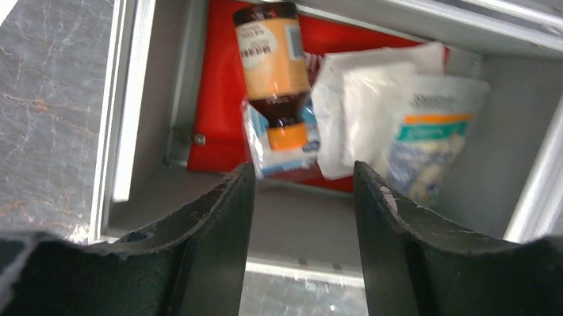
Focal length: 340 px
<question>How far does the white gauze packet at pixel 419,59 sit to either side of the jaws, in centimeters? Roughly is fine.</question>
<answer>9 cm right</answer>
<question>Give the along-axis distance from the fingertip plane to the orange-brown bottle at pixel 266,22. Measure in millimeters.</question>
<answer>108 mm</answer>
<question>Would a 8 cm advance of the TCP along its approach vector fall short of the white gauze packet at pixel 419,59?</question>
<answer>yes</answer>
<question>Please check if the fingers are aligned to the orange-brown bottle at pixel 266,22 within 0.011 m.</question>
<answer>no</answer>
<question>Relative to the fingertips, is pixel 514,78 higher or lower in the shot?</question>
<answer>higher</answer>
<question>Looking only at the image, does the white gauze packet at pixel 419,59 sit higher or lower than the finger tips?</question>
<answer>higher</answer>
